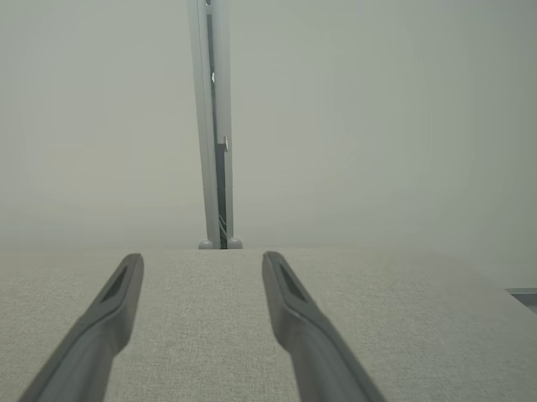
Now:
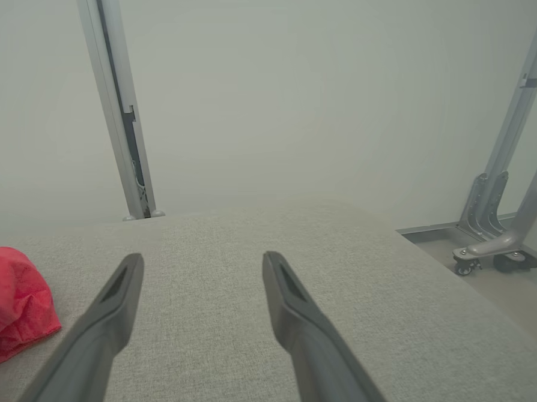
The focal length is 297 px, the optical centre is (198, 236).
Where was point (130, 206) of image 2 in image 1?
[209, 233]
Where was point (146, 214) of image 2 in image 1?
[223, 243]
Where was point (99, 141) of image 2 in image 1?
[190, 170]
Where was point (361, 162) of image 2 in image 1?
[464, 212]
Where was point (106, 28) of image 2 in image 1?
[212, 68]
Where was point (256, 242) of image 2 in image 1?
[361, 296]
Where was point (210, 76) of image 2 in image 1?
[307, 115]
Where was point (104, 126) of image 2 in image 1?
[197, 157]
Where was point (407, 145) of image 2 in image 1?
[520, 198]
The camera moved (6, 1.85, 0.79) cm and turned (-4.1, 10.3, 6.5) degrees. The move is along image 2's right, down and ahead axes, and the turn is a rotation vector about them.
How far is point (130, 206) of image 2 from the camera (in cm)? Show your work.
Match in image 1: (209, 233)
Lens distortion: small
Corrected for the turn = (209, 233) rotated by (4.1, -10.3, -6.5) degrees = (154, 213)
Disparity in x = 154 - 130 = 24 px
Pixels from centre = 154 - 198 = -44 px
Depth = (focal length × move right - pixels from centre × move ahead) / disparity = (297 × 6 - (-44) × 0.79) / 24 = (1782 - (-34.76)) / 24 = 1816.76 / 24 = 75.7 cm
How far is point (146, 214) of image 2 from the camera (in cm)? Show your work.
Match in image 1: (223, 243)
Lens distortion: small
Corrected for the turn = (223, 243) rotated by (4.1, -10.3, -6.5) degrees = (169, 222)
Disparity in x = 169 - 146 = 23 px
Pixels from centre = 169 - 198 = -29 px
Depth = (focal length × move right - pixels from centre × move ahead) / disparity = (297 × 6 - (-29) × 0.79) / 23 = (1782 - (-22.91)) / 23 = 1804.91 / 23 = 78.5 cm
